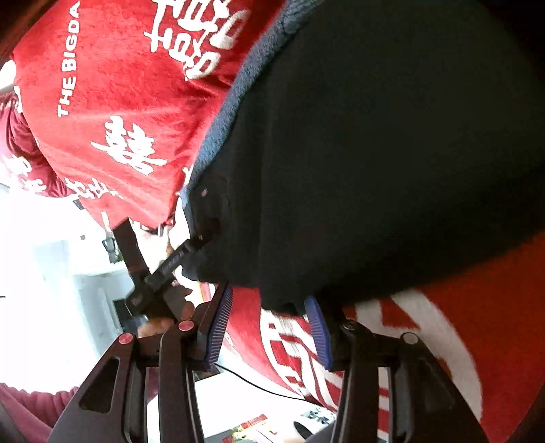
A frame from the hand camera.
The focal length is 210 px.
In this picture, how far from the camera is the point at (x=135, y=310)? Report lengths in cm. ~18.8 cm.
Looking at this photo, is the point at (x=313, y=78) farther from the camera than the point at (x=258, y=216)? No.
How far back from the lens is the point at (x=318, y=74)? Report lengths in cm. ~8.7 cm.
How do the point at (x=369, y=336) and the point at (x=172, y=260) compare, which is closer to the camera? The point at (x=369, y=336).
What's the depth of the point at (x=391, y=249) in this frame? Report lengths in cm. ~8.4 cm.
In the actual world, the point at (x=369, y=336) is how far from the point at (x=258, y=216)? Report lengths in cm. ~13.0 cm.
